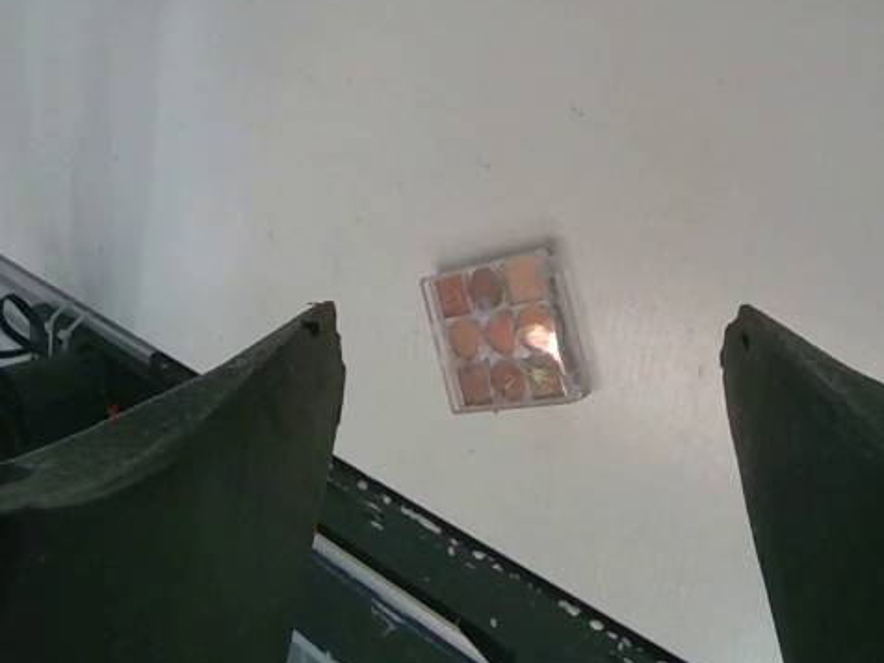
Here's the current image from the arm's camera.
* **the small eyeshadow palette left/right of gripper:** left
* **gripper advance to level with the small eyeshadow palette (millimetres):** 105
